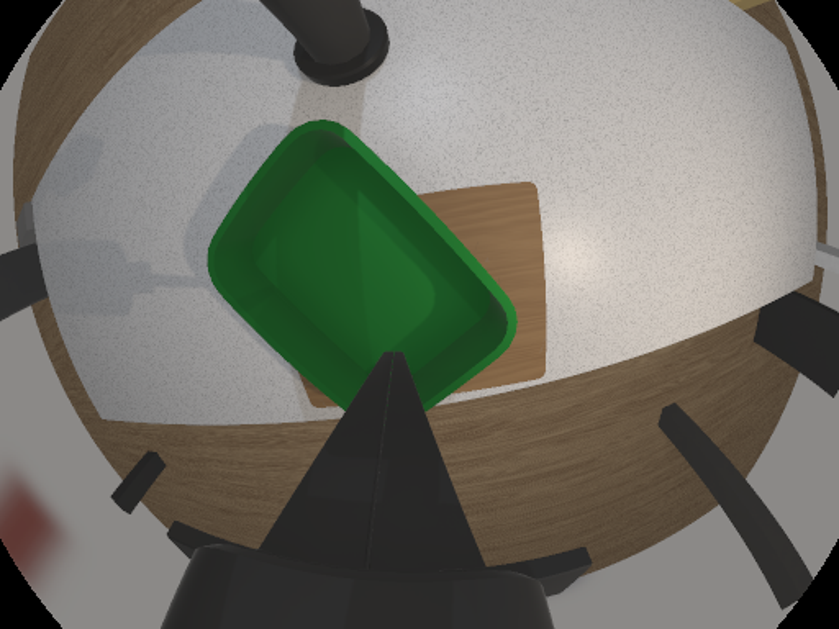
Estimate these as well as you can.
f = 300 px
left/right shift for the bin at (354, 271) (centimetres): 4.4 to the left
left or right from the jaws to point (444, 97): right
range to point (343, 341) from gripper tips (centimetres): 14.8
